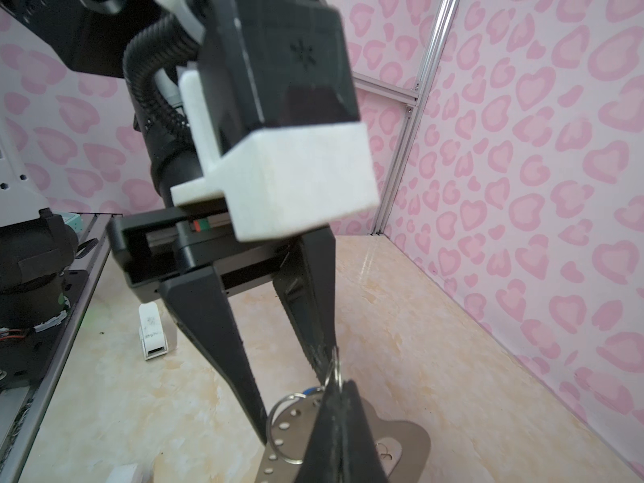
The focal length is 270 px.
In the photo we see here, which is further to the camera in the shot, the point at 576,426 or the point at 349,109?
the point at 576,426

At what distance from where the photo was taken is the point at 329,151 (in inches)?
2.43

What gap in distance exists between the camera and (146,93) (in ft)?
0.382

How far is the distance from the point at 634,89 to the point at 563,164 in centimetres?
12.7

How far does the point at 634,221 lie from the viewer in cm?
39.2

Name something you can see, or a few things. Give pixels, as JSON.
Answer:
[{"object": "keyring", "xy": [270, 418]}]

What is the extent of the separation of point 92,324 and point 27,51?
464mm

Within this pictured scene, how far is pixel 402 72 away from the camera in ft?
2.433

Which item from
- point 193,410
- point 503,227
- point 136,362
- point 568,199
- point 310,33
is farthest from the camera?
point 503,227

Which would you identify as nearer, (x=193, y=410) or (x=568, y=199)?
(x=193, y=410)

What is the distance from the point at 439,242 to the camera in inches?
28.79

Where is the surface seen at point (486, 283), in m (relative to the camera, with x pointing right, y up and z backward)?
(0.385, -0.092, -0.607)

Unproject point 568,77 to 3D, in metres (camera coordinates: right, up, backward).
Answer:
(0.455, 0.284, -0.471)

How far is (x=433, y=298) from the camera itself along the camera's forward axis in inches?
25.05

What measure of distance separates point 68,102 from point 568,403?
41.98 inches

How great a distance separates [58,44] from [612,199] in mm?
668

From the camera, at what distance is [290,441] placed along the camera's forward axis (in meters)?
0.112

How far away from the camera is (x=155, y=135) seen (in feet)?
0.479
